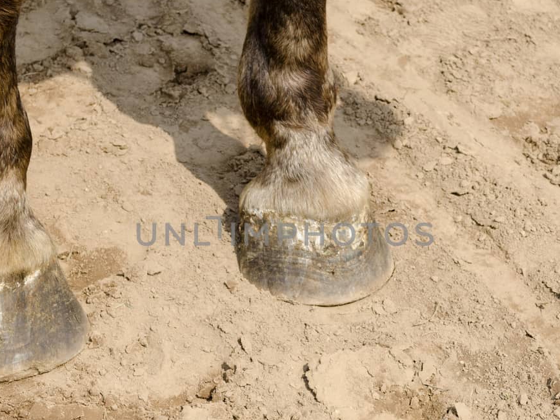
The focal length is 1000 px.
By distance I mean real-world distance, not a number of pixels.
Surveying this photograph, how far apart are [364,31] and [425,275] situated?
1337 millimetres

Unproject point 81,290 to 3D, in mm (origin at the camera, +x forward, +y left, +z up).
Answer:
(2937, 580, -236)

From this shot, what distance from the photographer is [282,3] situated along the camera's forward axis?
2860 mm

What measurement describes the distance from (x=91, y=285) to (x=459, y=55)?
5.87 ft

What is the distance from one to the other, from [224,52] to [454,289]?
1.38 meters

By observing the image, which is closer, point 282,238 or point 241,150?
point 282,238

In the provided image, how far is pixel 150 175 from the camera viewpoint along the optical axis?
10.8 ft

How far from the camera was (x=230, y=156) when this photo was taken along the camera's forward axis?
134 inches

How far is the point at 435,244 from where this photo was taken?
10.4ft

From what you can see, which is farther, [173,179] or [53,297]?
[173,179]

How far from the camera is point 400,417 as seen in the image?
265 cm

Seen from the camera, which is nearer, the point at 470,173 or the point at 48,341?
the point at 48,341

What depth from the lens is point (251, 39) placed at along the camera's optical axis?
117 inches

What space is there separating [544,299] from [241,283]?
2.98 feet

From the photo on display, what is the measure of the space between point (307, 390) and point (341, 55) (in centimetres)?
163

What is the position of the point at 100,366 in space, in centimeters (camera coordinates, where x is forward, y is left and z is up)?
(272, 49, -43)

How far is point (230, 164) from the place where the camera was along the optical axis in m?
3.38

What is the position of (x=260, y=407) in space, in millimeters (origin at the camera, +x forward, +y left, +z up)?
(2623, 52, -517)

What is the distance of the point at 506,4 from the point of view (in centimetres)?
420

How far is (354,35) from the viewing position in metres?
4.00

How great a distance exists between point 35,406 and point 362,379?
0.87 meters
